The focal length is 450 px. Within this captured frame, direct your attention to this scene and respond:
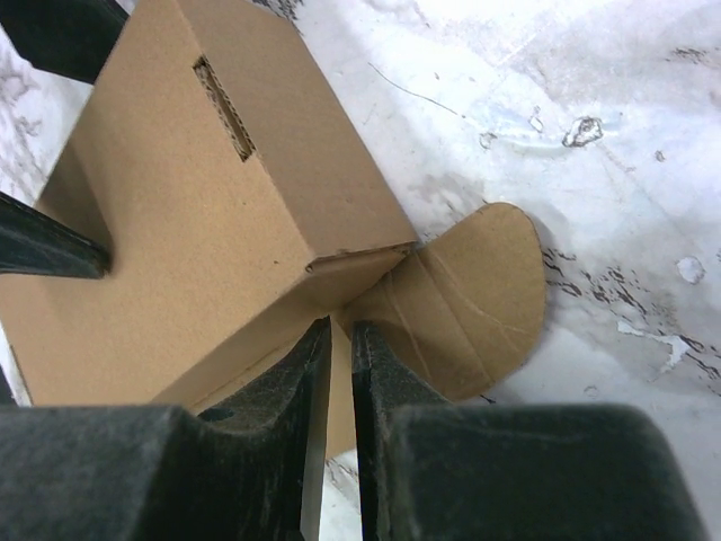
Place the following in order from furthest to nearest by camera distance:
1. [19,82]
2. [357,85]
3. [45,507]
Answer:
[19,82], [357,85], [45,507]

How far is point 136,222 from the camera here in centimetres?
13.2

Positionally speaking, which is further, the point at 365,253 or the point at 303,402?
the point at 365,253

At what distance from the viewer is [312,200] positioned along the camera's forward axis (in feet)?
0.357

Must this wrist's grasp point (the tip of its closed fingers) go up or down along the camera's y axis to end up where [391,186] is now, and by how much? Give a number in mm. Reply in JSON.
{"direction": "up", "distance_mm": 46}

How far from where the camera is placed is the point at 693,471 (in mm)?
109

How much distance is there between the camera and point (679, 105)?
0.329ft

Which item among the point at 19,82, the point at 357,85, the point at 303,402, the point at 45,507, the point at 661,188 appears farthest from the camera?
the point at 19,82

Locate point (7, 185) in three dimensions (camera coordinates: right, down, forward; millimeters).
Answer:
(-248, -61, 306)

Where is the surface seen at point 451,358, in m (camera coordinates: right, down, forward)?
(0.027, 0.027, 0.137)

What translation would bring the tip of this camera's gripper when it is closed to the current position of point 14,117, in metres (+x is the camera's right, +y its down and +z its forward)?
(-0.221, -0.119, 0.137)

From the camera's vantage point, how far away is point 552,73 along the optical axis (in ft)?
0.372

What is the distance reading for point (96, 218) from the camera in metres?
0.145

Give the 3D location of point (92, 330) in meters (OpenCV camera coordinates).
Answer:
(-0.096, 0.021, 0.156)

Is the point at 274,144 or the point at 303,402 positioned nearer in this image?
the point at 303,402

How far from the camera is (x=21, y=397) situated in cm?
34.8

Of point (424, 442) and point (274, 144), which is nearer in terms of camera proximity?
point (424, 442)

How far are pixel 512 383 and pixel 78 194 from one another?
15.4 cm

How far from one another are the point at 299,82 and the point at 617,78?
0.087 meters

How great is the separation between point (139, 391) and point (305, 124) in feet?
0.333

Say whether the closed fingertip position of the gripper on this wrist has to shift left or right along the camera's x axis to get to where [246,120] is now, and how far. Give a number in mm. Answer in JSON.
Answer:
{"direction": "left", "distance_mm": 21}

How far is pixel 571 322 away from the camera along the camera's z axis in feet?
0.392

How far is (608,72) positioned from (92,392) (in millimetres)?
193

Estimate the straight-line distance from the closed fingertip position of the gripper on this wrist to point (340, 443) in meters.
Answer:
0.048

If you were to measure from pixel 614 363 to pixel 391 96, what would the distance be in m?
0.100

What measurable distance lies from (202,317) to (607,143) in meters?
0.114

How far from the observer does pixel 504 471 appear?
0.031m
